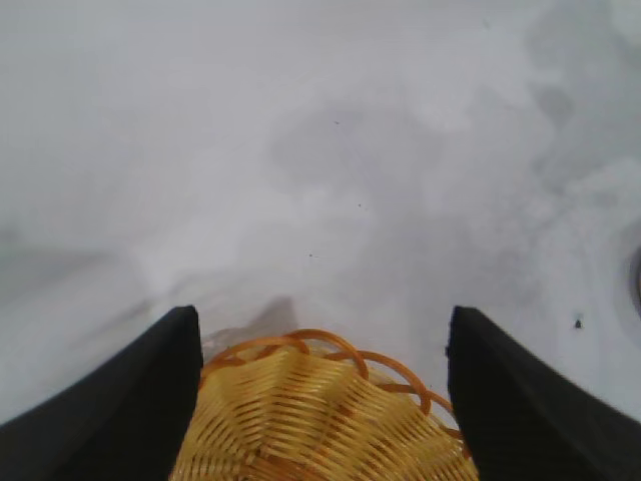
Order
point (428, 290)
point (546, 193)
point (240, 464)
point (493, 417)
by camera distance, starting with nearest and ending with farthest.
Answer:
1. point (493, 417)
2. point (240, 464)
3. point (428, 290)
4. point (546, 193)

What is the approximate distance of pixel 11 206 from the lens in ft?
0.726

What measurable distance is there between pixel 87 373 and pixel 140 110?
4.76 inches

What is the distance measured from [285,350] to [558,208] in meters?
0.194

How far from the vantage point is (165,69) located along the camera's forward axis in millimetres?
255

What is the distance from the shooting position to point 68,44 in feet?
0.792

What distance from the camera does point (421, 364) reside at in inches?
10.41

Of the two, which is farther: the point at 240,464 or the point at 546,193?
the point at 546,193

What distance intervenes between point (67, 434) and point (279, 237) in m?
0.189

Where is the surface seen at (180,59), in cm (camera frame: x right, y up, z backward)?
(-7.3, 8.4, -25.9)

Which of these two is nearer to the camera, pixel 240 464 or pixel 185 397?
pixel 185 397

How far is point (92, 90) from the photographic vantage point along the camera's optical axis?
9.52 inches

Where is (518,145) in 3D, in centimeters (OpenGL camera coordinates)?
(11.6, 4.9, -31.5)

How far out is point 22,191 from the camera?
224 millimetres

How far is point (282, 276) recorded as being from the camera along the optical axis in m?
0.254

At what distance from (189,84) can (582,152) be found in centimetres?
24.1

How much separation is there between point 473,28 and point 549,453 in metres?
0.305

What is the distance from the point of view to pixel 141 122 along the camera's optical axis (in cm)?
24.7

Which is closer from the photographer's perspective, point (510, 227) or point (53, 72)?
point (53, 72)

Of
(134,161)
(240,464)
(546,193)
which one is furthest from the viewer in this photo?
(546,193)

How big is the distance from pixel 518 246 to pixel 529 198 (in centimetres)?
3.1

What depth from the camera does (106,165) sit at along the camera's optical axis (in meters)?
0.237

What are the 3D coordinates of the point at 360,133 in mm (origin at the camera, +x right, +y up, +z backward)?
(18, 52, -285)
